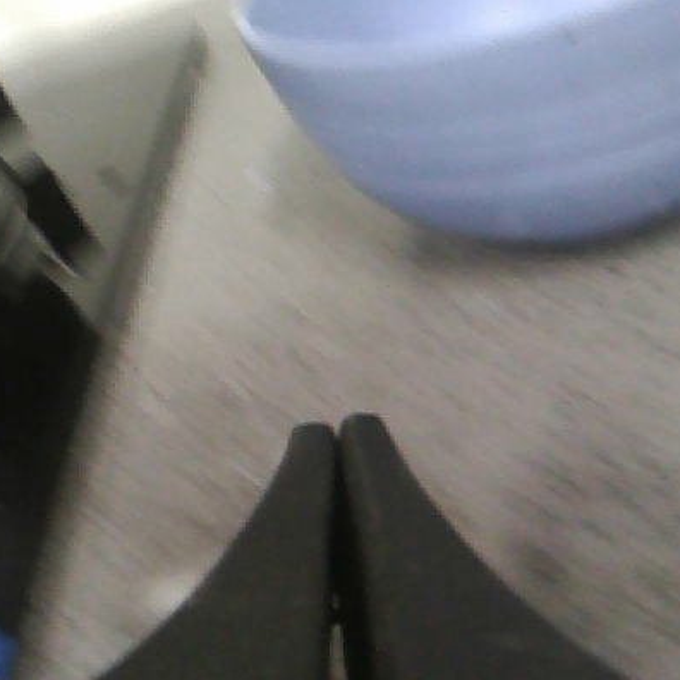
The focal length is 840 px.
<question>wrist camera vertical offset from the gripper's centerline to the bowl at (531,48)
Give it in cm.</question>
<answer>Nudge it 5.3 cm up.</answer>
<question>Find the left/right offset of the bowl relative to the tips of the gripper. Give it in cm.</question>
<answer>Roughly 3.3 cm to the right for the bowl.</answer>
